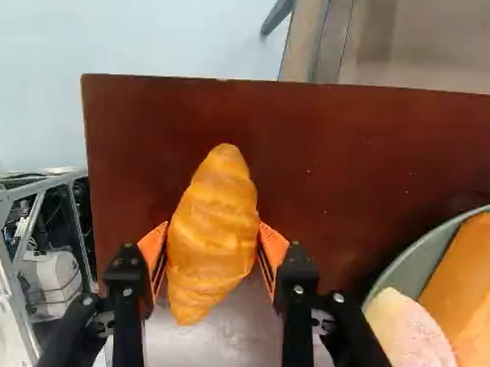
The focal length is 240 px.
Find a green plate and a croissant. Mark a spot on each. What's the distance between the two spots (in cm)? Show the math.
Green plate: pixel (409, 272), depth ≈ 20.9 cm
Croissant: pixel (213, 229), depth ≈ 15.6 cm
Difference across the image ≈ 18.2 cm
Depth difference = 20.9 - 15.6 = 5.3 cm
Total distance = √(difference across the image² + depth difference²) = √(18.2² + 5.3²) = 19.0 cm
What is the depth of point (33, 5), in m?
0.80
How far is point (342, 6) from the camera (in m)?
0.28
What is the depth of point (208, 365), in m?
0.23
